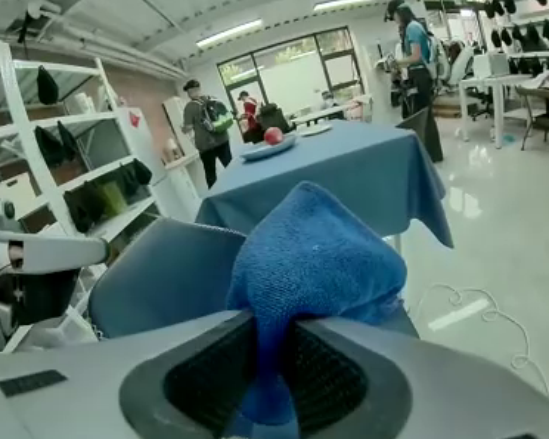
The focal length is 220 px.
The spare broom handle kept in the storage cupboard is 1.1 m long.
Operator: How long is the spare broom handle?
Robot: 1.1 m
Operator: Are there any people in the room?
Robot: Yes, several people.
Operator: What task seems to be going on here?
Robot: The gripper seems to be picking up or moving a blue cloth.
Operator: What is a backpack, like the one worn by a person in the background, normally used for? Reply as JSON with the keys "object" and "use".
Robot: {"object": "backpack", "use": "carrying belongings on the back"}
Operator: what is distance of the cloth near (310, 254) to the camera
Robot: 11.3cm.
